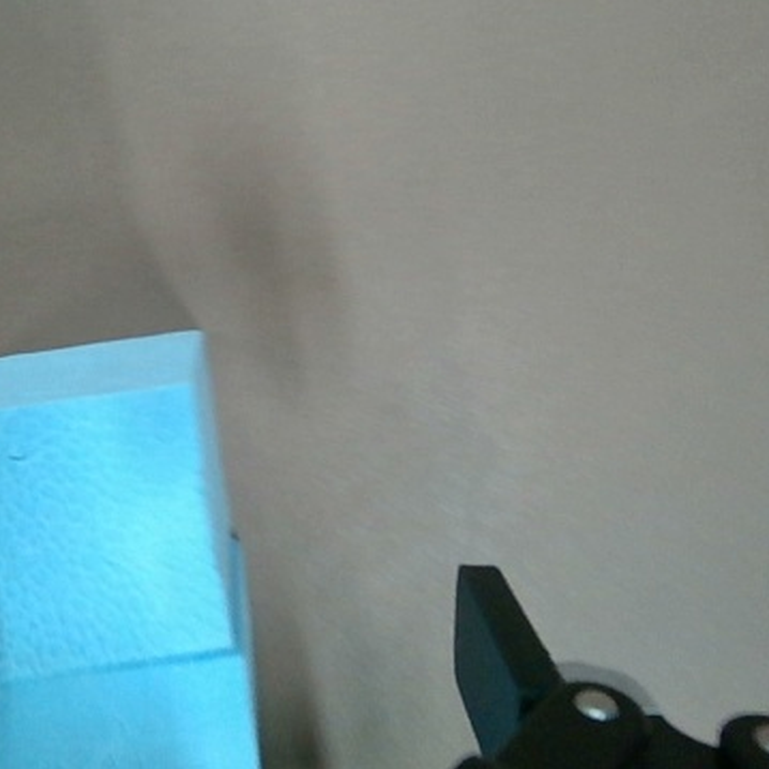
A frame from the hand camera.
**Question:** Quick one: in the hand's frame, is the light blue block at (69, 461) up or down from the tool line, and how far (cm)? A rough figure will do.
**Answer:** 3 up

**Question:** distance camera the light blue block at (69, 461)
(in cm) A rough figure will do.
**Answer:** 17

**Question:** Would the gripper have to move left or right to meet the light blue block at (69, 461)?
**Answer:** left

